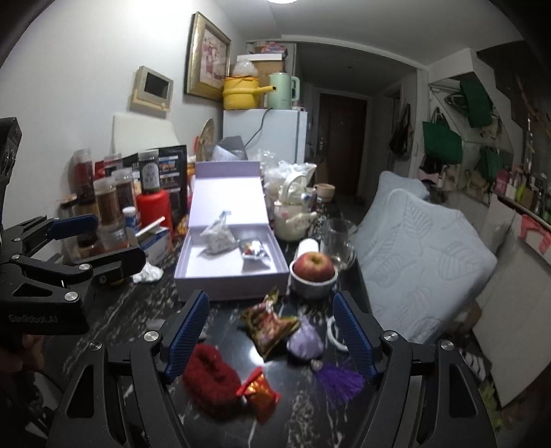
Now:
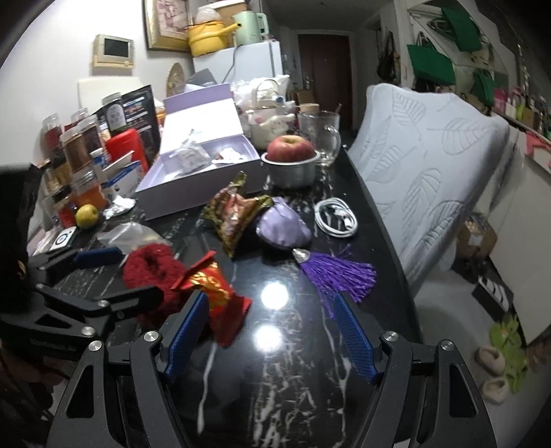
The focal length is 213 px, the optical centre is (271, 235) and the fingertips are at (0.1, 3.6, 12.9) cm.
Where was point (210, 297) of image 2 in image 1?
[261, 399]
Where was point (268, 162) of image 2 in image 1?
[296, 278]
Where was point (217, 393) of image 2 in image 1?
out of view
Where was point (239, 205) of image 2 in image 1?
[275, 324]
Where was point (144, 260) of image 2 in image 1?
[200, 360]
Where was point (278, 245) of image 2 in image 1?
[301, 358]
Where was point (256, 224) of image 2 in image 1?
[287, 340]
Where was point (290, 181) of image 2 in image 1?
[309, 293]
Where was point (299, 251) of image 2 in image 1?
[315, 362]
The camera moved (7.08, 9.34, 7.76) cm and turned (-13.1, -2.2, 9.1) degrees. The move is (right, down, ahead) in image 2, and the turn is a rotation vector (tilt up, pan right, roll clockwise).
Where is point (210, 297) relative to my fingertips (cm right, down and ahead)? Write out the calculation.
In image 1: (261, 399)
Lens distortion: too large to triangulate
Estimated depth ≈ 15.8 cm
Right of the camera ≈ -4.8 cm
Down from the camera ≈ 4.9 cm
Offset = (right, down, depth) − fingertips = (-4.8, 4.9, 15.8) − (0.1, 3.6, 12.9) = (-4.9, 1.3, 2.9) cm
Is that point where the fingertips would close? no
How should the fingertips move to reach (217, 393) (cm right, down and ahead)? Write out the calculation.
In image 1: out of view, so can't triangulate
Estimated depth ≈ 12.8 cm
Right of the camera ≈ -4.2 cm
Down from the camera ≈ 12.3 cm
Offset = (right, down, depth) − fingertips = (-4.2, 12.3, 12.8) − (0.1, 3.6, 12.9) = (-4.3, 8.7, -0.1) cm
Is that point where the fingertips would close? no
